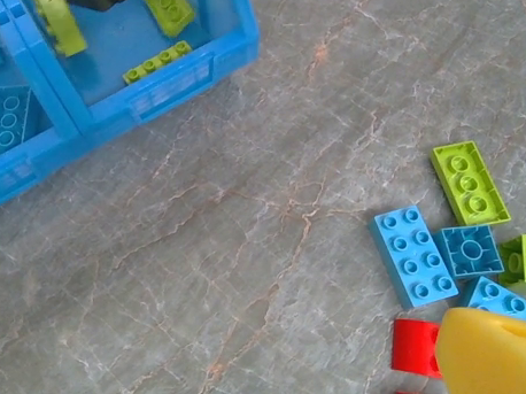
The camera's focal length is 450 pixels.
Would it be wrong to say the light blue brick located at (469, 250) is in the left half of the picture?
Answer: Yes.
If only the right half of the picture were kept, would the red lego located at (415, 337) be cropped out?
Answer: No.
